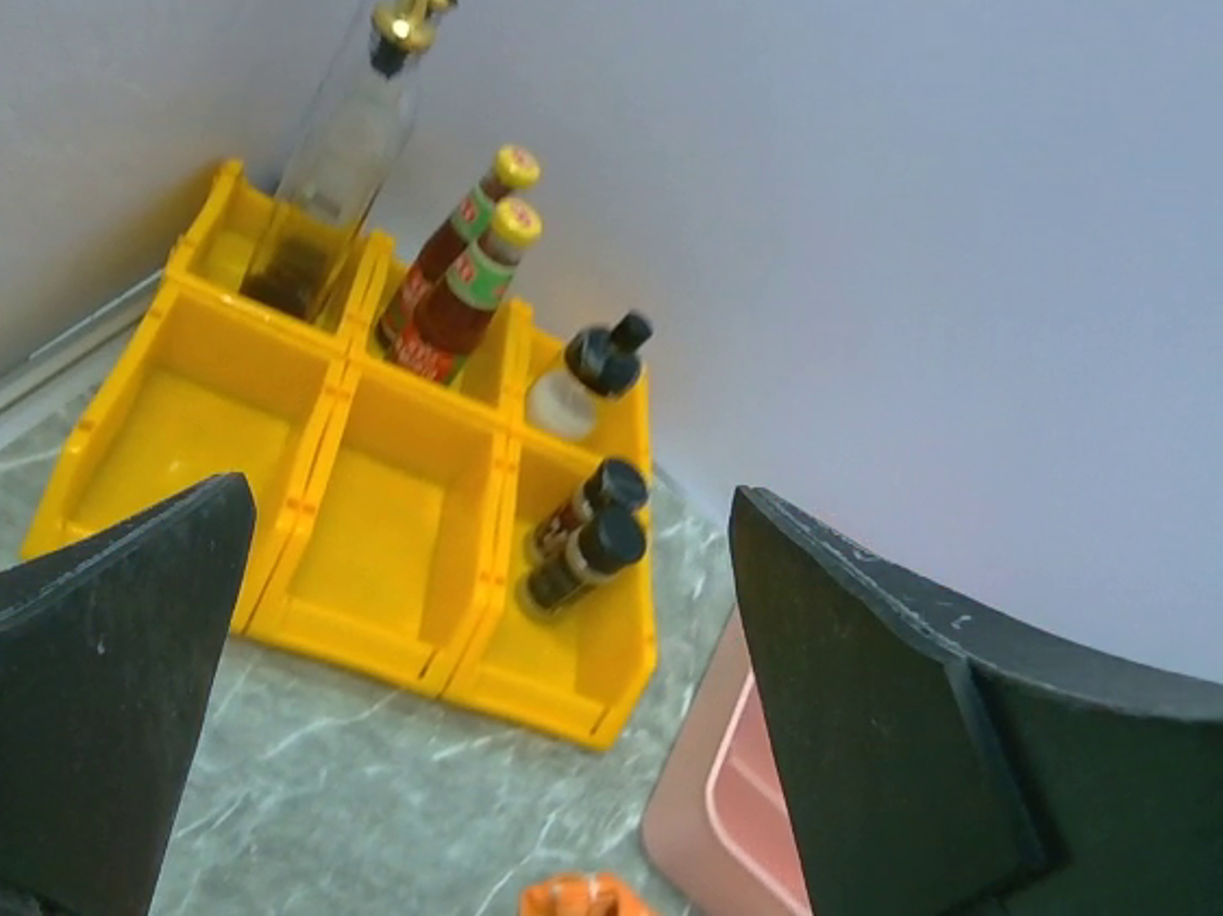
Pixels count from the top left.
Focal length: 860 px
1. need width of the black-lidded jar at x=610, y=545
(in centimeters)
3.5
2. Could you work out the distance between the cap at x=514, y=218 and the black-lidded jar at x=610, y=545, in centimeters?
21.4
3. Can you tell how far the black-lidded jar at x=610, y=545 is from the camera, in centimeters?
54.0
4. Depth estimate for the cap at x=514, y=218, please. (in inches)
21.0
